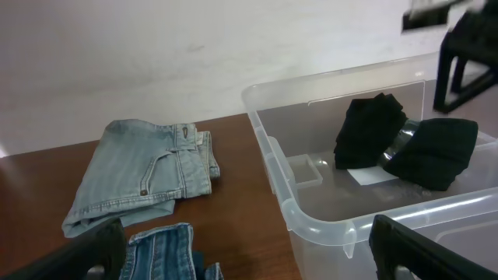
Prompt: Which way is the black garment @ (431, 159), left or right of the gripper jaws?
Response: right

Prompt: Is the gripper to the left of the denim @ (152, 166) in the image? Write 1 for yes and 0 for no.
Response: 0

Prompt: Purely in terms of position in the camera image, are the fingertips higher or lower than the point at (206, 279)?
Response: higher

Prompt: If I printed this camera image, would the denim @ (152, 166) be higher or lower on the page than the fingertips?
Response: higher

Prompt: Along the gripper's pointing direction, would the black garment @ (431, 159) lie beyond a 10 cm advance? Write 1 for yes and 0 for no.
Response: 1

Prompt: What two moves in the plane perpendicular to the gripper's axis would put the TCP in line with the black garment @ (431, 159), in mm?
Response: 223 mm to the right / 84 mm down

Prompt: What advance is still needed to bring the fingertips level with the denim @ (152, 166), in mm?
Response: around 265 mm

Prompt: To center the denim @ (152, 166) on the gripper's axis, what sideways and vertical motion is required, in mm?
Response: 151 mm to the left / 138 mm down

